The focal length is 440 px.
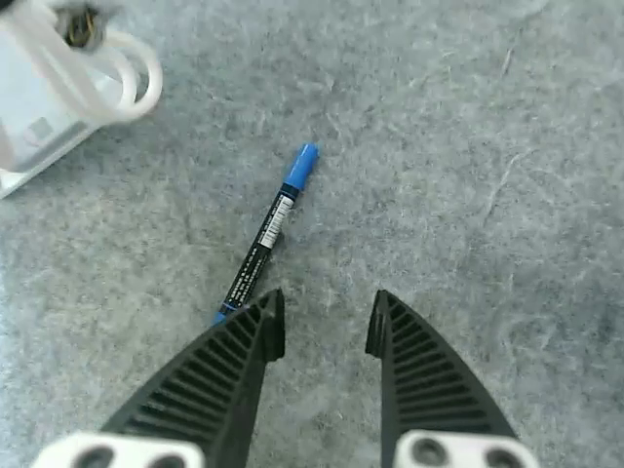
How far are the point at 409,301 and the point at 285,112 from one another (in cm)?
12.6

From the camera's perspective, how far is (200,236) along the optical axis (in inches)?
9.68

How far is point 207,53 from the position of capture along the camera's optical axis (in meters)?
0.27

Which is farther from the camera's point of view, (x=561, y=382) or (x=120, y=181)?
(x=120, y=181)

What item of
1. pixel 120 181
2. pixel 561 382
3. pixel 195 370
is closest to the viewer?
pixel 195 370

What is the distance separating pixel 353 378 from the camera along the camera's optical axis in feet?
0.71

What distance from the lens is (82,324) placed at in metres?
0.25

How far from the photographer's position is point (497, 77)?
0.24 metres

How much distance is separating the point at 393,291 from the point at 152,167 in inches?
6.18

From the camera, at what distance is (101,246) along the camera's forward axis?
256 millimetres

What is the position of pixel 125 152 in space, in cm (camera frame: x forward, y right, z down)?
(26.6, -11.8, -5.0)

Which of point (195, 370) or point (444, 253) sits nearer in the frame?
point (195, 370)

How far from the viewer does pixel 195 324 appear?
23.7 centimetres

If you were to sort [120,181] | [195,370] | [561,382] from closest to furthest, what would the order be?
[195,370] < [561,382] < [120,181]

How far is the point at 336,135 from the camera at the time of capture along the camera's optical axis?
24.3 cm

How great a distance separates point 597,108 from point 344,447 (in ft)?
0.69

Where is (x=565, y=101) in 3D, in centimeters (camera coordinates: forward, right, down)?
(22.7, 12.6, -6.8)

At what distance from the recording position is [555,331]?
0.670 ft

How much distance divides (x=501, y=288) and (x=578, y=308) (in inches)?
1.36

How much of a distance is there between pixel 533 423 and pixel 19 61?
37.5cm

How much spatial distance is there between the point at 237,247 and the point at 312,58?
118 mm

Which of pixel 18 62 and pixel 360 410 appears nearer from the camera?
pixel 360 410

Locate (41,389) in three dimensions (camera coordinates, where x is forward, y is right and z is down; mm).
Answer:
(247, -157, 87)
